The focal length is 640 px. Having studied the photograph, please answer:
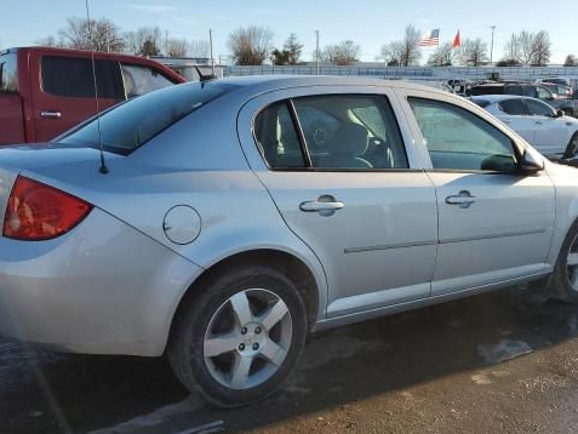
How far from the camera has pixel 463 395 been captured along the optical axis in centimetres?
344

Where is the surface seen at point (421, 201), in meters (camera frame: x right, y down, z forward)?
(0.75, -0.09, 3.66)

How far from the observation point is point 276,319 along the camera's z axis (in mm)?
3233

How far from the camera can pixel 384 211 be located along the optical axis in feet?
11.5

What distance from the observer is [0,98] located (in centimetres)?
749

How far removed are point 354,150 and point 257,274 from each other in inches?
39.5

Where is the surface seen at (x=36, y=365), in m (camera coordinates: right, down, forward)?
(-1.47, 0.87, 3.70)

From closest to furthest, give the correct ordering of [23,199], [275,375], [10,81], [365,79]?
[23,199], [275,375], [365,79], [10,81]

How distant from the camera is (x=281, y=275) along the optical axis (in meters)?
3.19

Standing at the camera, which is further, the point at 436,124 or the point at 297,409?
the point at 436,124

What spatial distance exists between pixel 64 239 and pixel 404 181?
1882 mm

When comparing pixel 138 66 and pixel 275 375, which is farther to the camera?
pixel 138 66

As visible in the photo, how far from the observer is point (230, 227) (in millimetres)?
2985

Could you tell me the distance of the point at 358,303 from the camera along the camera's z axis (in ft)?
11.6

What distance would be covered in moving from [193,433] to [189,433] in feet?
0.06

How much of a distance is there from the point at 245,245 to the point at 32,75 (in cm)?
583

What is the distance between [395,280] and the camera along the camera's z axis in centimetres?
367

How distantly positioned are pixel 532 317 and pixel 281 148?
2552mm

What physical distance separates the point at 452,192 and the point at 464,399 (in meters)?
1.21

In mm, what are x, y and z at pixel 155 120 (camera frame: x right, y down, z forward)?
(-693, -499, 3346)

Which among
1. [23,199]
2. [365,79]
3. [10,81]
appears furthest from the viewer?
[10,81]

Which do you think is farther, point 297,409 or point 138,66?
point 138,66

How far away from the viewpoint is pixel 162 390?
11.1 feet
